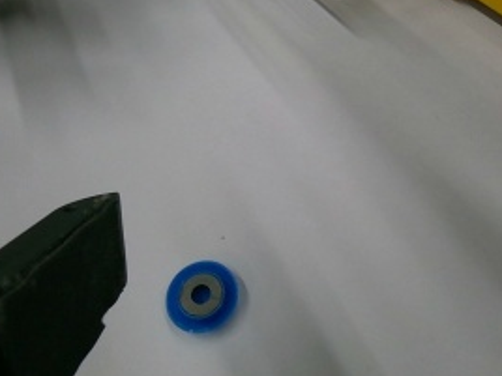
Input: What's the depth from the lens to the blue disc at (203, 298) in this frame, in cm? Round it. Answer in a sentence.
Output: Looking through the camera, the blue disc at (203, 298) is about 17 centimeters away.
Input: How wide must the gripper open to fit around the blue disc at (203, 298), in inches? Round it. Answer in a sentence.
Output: The real width of the blue disc at (203, 298) is roughly 1 inch.
